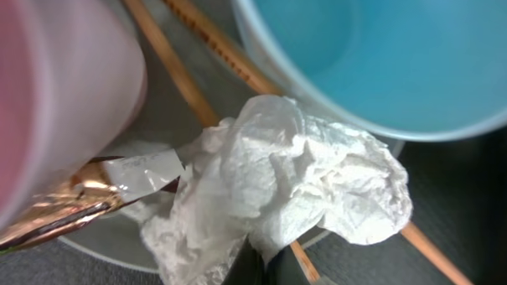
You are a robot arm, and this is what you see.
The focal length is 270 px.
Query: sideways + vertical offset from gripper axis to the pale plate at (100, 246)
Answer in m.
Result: left by 0.085m, down by 0.034m
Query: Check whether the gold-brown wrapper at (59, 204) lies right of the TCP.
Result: no
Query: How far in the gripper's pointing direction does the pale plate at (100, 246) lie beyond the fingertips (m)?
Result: 0.030m
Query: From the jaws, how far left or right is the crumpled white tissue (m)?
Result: right by 0.006m
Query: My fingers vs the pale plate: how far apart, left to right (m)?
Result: left by 0.085m
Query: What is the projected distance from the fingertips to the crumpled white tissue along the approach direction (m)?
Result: 0.006m
